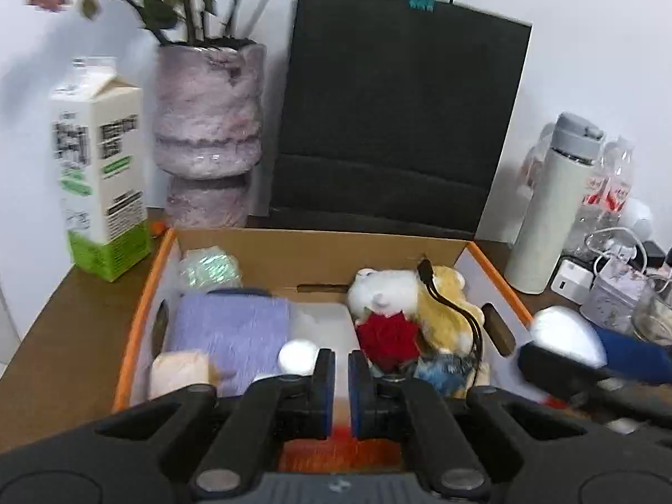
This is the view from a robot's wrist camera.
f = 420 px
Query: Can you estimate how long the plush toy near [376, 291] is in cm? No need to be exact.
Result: 7 centimetres
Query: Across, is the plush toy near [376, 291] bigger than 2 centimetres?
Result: Yes
